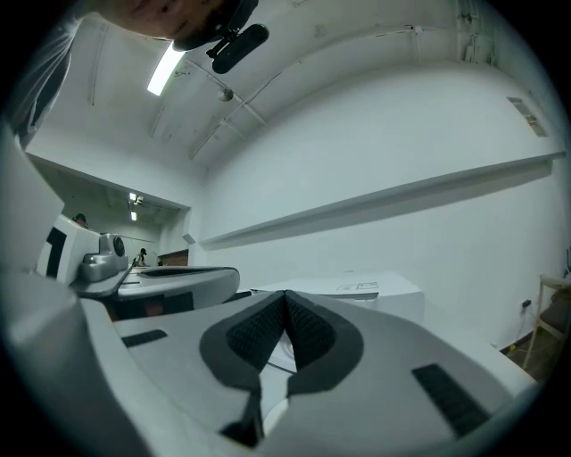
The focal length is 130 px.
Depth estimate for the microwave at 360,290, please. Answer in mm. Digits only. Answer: 240
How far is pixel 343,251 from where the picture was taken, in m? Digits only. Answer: 0.92
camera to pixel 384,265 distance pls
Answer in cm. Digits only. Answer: 76
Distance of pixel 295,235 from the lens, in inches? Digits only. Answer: 46
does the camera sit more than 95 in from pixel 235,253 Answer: nope
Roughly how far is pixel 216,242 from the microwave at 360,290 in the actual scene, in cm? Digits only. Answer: 199
